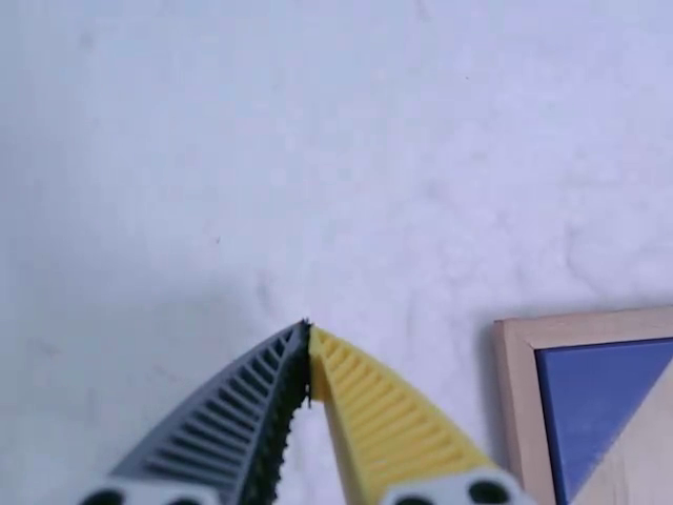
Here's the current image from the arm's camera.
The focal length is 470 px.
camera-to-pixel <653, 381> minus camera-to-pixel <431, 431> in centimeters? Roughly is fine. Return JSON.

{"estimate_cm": 7}

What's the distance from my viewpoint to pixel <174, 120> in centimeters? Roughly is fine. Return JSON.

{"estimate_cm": 17}

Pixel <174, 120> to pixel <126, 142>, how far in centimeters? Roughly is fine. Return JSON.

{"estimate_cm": 2}

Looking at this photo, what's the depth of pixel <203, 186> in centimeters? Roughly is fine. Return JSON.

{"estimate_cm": 17}

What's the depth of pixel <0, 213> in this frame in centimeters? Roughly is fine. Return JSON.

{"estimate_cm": 16}

